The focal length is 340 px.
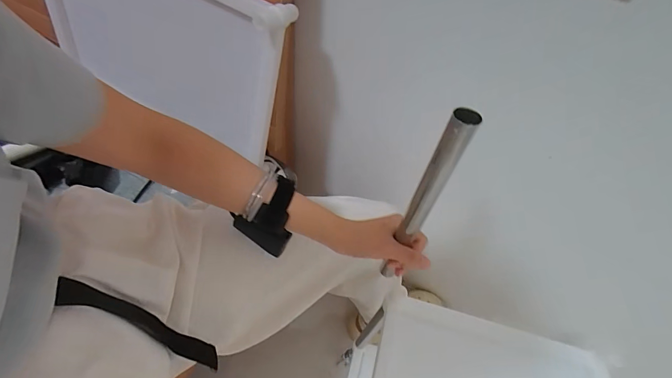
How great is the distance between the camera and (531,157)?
19.89 inches

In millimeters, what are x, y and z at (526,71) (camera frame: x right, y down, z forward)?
(242, -149, 430)

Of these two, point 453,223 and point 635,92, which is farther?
point 453,223

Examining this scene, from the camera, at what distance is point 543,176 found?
519 millimetres

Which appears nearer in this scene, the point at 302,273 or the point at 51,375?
the point at 51,375

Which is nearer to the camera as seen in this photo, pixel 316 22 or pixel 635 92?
pixel 635 92

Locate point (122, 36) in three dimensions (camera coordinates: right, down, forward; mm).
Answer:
(-361, -258, 571)

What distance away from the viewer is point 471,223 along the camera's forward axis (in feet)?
1.906

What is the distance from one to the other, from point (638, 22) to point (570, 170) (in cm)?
21.4

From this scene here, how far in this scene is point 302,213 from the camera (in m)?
0.387

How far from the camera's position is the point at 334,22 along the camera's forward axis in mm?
540

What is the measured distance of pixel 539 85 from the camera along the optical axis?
0.428 meters

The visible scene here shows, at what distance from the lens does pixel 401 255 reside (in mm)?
371

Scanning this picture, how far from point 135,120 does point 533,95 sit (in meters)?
0.463

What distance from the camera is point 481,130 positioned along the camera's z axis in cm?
49.1

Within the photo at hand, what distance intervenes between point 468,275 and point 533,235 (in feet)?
0.431

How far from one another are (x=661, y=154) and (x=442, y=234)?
0.322m

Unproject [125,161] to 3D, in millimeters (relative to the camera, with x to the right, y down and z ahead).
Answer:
(-200, -26, 321)

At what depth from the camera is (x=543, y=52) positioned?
0.406 metres

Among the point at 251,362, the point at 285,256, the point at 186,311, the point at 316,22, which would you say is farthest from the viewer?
the point at 251,362

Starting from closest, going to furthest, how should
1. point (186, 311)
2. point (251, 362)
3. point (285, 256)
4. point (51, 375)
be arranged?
point (51, 375) → point (186, 311) → point (285, 256) → point (251, 362)

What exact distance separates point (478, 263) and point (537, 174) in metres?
0.189

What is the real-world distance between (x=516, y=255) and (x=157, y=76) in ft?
2.366
